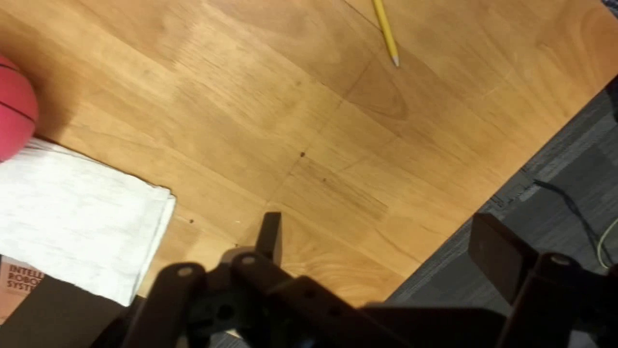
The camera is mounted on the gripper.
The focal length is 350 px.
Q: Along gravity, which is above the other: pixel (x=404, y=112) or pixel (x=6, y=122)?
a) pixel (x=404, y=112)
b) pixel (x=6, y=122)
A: b
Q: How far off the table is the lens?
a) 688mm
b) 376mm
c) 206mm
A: b
